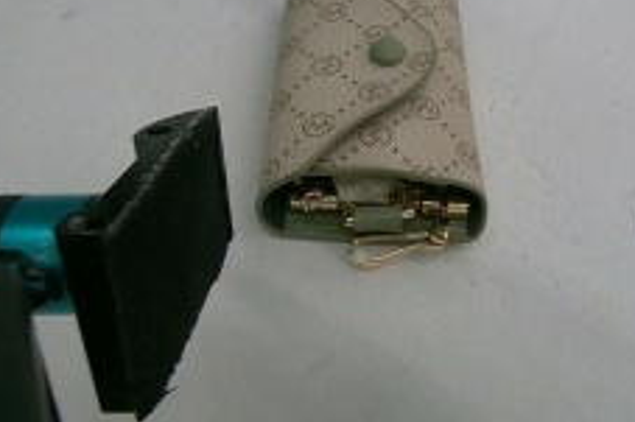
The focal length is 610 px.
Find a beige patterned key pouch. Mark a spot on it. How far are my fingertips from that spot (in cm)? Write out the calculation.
Where the fingertips would meet: at (438, 213), depth ≈ 11.2 cm
Beige patterned key pouch: at (373, 174), depth ≈ 15.3 cm
Forward = object depth - fingertip depth = 15.3 - 11.2 = 4.1 cm
Right of the fingertips ≈ -1.3 cm
Down from the fingertips ≈ -0.7 cm
Total distance = √(forward² + right² + down²) = √(4.1² + (-1.3)² + (-0.7)²) = 4.4 cm
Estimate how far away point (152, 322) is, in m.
0.08
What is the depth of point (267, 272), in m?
0.16
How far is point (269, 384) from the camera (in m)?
0.14
